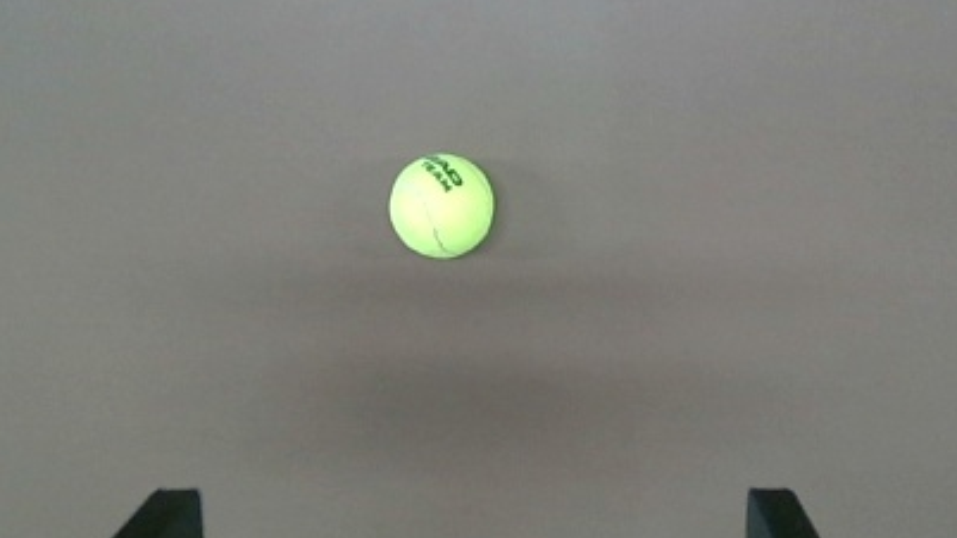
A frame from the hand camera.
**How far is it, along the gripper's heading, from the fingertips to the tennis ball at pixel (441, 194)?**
roughly 15.8 in

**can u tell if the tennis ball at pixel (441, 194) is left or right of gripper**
left

